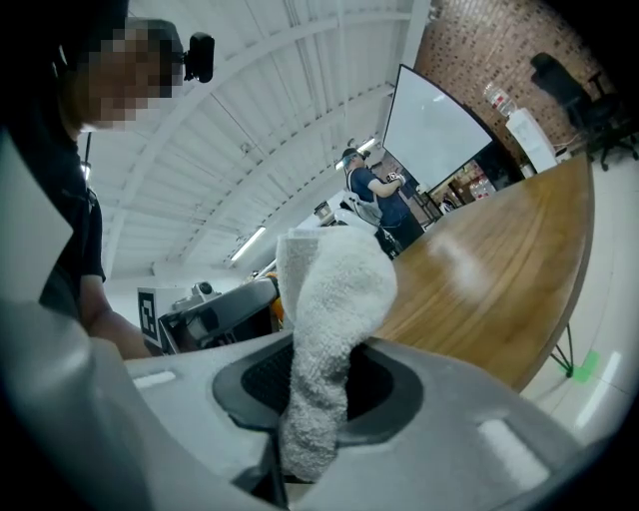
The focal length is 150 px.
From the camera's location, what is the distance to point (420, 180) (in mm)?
1568

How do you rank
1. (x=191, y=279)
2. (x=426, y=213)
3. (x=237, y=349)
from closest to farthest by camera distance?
1. (x=237, y=349)
2. (x=191, y=279)
3. (x=426, y=213)

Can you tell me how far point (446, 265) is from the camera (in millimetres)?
272

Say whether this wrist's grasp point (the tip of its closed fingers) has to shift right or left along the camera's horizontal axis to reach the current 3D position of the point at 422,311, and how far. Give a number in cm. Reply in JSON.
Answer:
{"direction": "right", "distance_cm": 18.2}

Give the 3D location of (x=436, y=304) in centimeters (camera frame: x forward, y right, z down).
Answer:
(20.9, 19.3, 8.2)

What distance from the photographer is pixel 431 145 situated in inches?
41.57

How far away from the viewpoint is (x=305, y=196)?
3925 millimetres

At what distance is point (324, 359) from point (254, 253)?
4.73 m

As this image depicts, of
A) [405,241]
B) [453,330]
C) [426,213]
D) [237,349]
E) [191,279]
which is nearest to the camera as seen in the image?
[237,349]

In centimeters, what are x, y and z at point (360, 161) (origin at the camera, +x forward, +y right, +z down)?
(123.4, 36.6, -87.9)

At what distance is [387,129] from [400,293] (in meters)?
1.99

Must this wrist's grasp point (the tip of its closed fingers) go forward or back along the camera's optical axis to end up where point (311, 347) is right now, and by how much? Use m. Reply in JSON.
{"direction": "back", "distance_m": 0.040}

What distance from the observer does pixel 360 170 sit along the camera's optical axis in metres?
1.16

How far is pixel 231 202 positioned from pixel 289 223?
6.910ft

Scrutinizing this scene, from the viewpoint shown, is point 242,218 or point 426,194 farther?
point 242,218

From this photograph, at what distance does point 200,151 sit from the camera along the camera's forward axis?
135.3 centimetres

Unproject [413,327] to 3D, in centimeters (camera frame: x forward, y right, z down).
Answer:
(20.7, 14.9, 11.6)

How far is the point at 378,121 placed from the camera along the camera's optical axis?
2.96 meters

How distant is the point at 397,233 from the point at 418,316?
113.7cm

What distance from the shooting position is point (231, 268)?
12.925 feet

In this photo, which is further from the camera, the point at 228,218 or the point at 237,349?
the point at 228,218

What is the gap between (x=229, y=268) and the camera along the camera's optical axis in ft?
12.71

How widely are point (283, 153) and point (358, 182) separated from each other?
1751 mm

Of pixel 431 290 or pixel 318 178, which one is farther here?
pixel 318 178

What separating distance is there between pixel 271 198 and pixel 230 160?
1.48 metres

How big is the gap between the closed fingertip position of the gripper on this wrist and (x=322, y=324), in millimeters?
46

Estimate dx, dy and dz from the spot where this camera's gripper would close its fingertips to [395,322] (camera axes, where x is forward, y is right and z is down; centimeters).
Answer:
(14.9, 14.8, 7.4)
